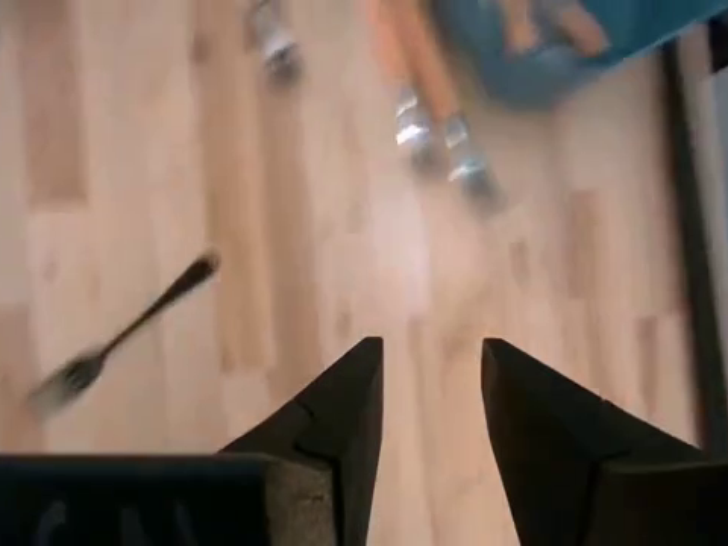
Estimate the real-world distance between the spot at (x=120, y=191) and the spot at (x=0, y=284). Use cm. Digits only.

11.3

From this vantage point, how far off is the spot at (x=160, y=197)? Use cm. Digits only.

40.0

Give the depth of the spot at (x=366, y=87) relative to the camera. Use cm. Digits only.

41.7

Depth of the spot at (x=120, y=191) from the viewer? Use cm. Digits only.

39.8

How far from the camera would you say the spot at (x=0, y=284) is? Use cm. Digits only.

38.5

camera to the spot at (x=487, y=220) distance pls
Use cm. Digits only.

41.6

